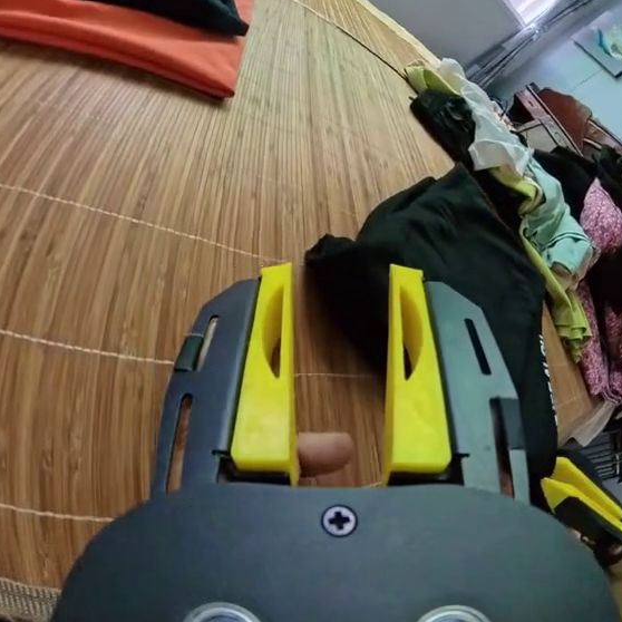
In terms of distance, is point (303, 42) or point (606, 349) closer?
point (303, 42)

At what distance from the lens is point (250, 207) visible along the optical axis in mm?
188

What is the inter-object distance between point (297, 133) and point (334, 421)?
0.23 metres

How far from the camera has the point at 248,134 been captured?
0.690ft

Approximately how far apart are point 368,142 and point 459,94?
16.37 inches

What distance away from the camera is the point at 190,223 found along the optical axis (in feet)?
0.52

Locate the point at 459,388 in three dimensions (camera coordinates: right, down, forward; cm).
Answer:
(3.8, 2.1, 7.4)

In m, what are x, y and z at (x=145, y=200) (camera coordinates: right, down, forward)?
(-0.089, -0.056, 0.147)

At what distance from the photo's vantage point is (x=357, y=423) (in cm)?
17.2

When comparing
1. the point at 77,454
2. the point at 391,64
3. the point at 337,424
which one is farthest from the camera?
the point at 391,64

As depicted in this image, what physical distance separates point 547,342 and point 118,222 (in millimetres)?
574

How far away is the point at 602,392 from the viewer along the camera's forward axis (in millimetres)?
542

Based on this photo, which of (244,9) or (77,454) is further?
(244,9)

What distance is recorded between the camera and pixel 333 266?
185 millimetres

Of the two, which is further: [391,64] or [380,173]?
[391,64]

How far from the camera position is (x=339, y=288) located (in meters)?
0.19

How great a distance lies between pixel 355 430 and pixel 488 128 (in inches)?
25.14

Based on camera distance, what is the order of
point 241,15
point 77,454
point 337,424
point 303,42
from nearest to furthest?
point 77,454
point 337,424
point 241,15
point 303,42

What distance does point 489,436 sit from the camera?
65mm

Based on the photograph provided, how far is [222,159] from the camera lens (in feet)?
0.61

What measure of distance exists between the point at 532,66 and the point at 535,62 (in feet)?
0.14

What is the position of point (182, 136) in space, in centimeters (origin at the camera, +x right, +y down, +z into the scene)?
(-8.6, -11.0, 17.4)

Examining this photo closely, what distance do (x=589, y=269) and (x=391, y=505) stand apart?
2.562 feet
